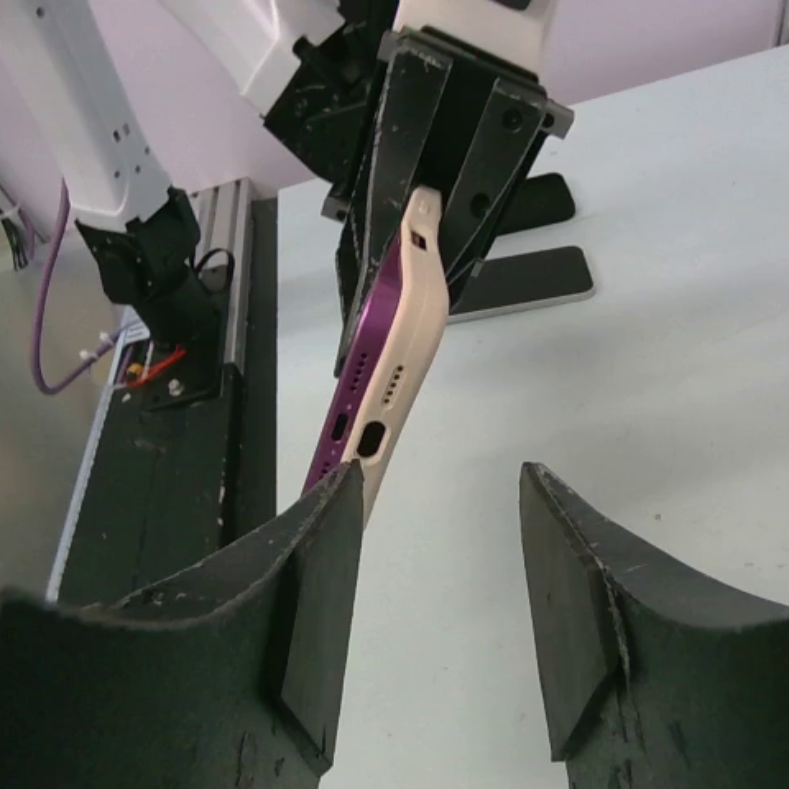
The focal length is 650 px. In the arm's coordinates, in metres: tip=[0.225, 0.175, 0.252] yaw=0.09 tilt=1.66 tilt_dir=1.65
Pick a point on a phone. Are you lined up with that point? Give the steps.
Phone: pixel (403, 319)
Where the gripper would land if lowered straight down: (525, 764)
Gap right in the image ≈ -0.004 m
Gap up in the image ≈ 0.022 m
Image right, in the arm's axes = (cos(yaw), sin(yaw)) = (cos(0.09), sin(0.09)) = (0.996, 0.090)
Image up, in the arm's axes = (-sin(yaw), cos(yaw)) = (-0.090, 0.996)
Move = gap right × image right + gap up × image up = -0.004 × (0.996, 0.090) + 0.022 × (-0.090, 0.996) = (-0.006, 0.022) m
New position = tip + move = (0.225, 0.175) + (-0.006, 0.022) = (0.219, 0.197) m
Length of the move = √((-0.006)² + 0.022²) = 0.023 m
Lined up (within 0.02 m)? 0.023 ≥ 0.02, so no
